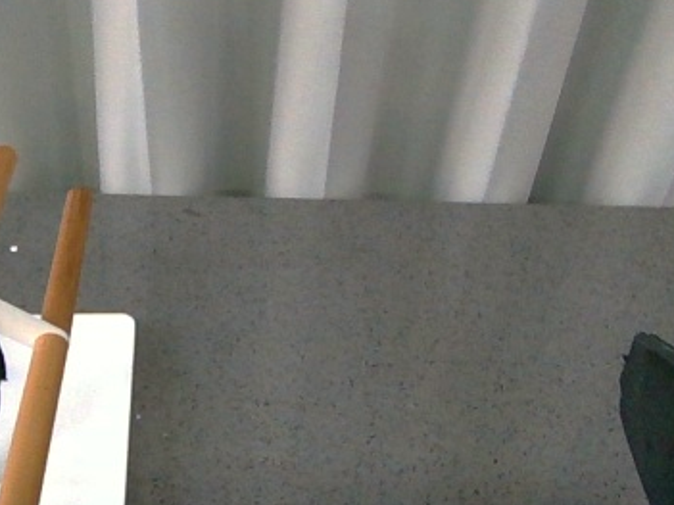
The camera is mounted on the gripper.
Tell me whether point <586, 120> is closer to the camera than point <335, 480>. Reply YES or NO.
NO.
Tell me whether point <421, 446> is closer to the camera than point <655, 308>. Reply YES or NO.
YES.
Tell me whether point <50, 248> is closer to the camera than point <596, 73>. Reply YES or NO.
YES.
